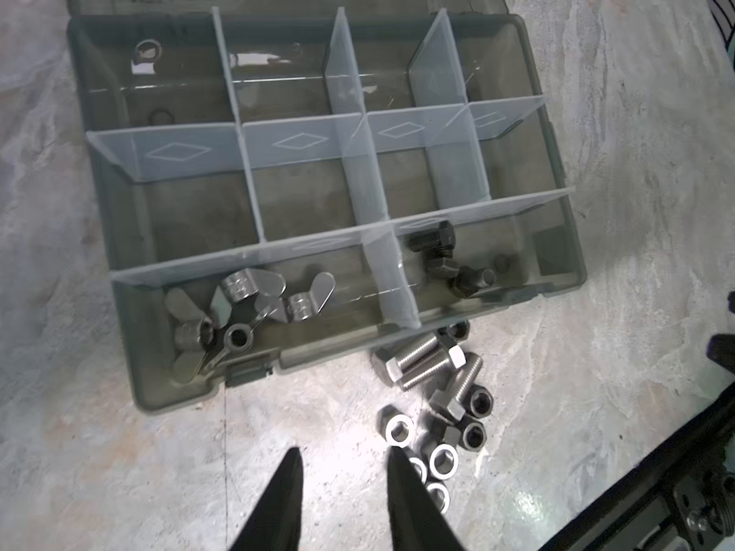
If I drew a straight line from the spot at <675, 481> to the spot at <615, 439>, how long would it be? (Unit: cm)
6.3 centimetres
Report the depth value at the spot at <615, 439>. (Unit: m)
0.294 metres
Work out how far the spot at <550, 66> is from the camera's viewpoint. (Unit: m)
0.319 metres
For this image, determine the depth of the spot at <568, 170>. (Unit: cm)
31.1 centimetres
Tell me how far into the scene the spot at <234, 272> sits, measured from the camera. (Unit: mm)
205 millimetres
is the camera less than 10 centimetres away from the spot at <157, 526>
No
